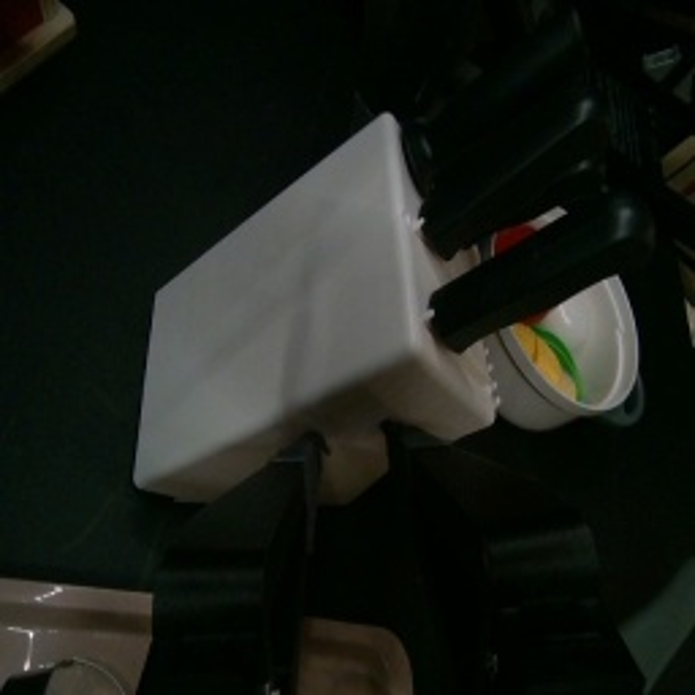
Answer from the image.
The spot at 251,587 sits 69 mm from the camera.
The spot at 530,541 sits 72 mm from the camera.
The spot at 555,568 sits 71 mm from the camera.
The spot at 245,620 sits 69 mm from the camera.
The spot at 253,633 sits 69 mm from the camera.
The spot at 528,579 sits 71 mm from the camera.
